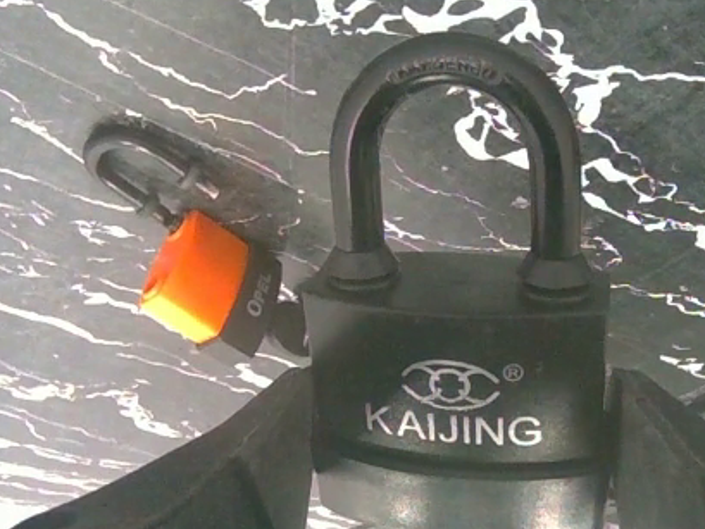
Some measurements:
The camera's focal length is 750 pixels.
Q1. Distance from camera to the padlock located at column 455, row 385: does it exceed 17 cm?
A) Yes
B) No
A1. B) No

Q2. How distant is the padlock located at column 455, row 385 from the point at column 264, row 460?
A) 17 cm
B) 4 cm
C) 6 cm
D) 10 cm
A2. B) 4 cm

Q3. From where this photo was taken, how far away is the point at column 697, row 393?
A) 82 cm
B) 17 cm
C) 37 cm
A3. C) 37 cm

Q4. For this image, determine the depth of the point at column 261, row 498.
A) 3 cm
B) 2 cm
C) 5 cm
D) 10 cm
A4. D) 10 cm

Q5. the camera and the point at column 392, row 181 more than 20 cm apart?
A) Yes
B) No
A5. A) Yes

Q6. From where this photo was taken, how far away is the point at column 114, row 142?
A) 18 cm
B) 26 cm
C) 12 cm
D) 37 cm
A6. B) 26 cm

